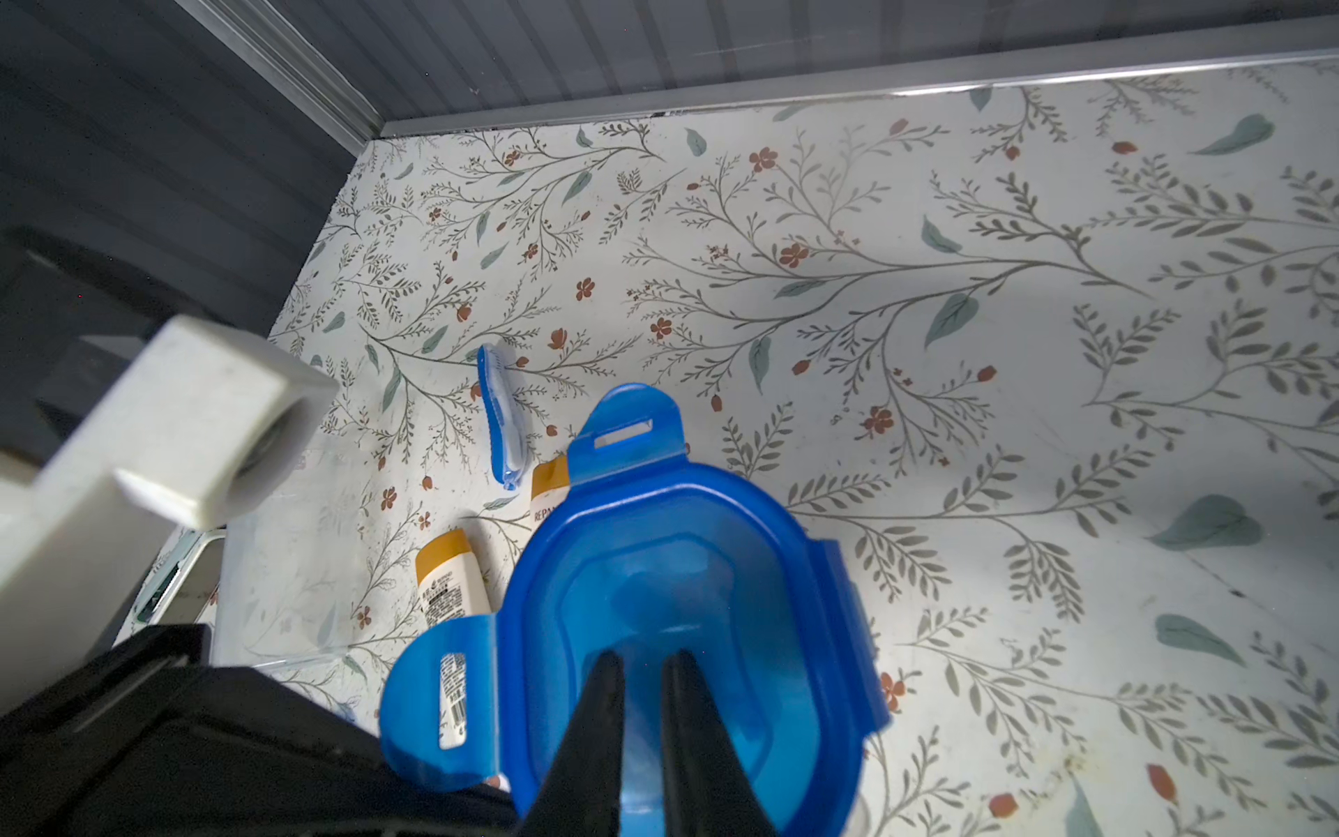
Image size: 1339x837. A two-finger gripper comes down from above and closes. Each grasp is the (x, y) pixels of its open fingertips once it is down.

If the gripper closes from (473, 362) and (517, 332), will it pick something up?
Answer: No

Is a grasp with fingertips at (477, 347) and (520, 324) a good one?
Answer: No

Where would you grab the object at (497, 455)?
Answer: [[481, 424], [529, 397]]

